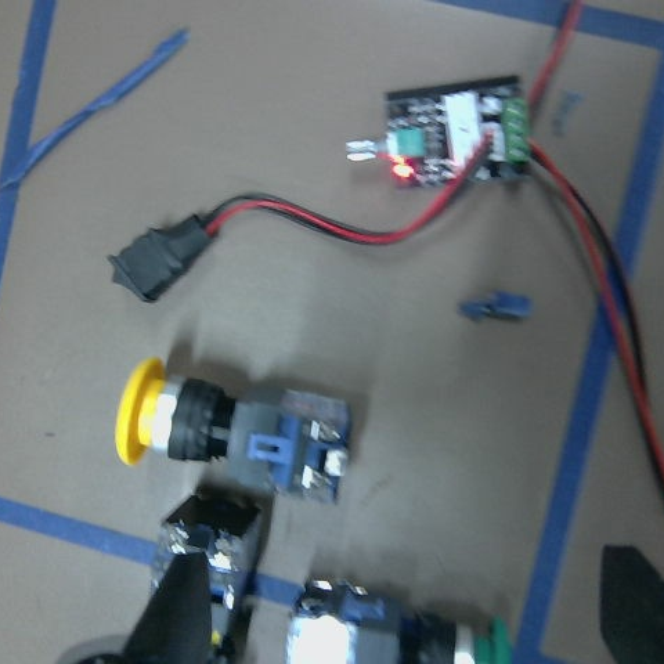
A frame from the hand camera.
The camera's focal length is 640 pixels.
The along-axis distance from the fingertips to the black connector at pixel 147,266 works out to 88 millimetres.
In the plane perpendicular to the gripper's axis, the tool must move to align with the black connector at pixel 147,266 by 89 millimetres to the left and 73 millimetres up.
